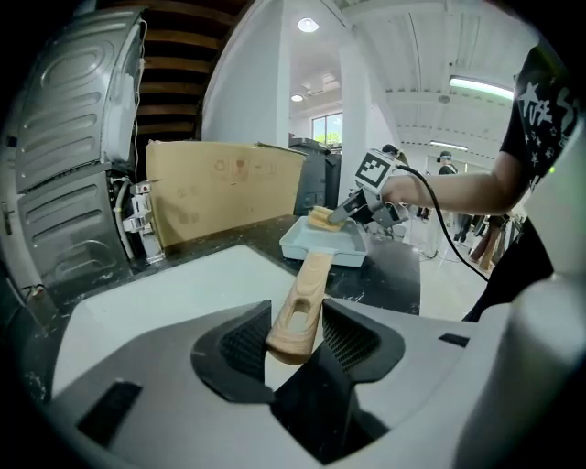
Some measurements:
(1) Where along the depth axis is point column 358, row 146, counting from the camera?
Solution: 112.5 cm.
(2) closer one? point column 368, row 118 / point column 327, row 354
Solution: Point column 327, row 354 sits closer.
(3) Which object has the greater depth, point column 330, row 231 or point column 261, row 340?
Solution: Point column 330, row 231 is the more distant one.
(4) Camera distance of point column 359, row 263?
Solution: It's about 23.3 cm away.
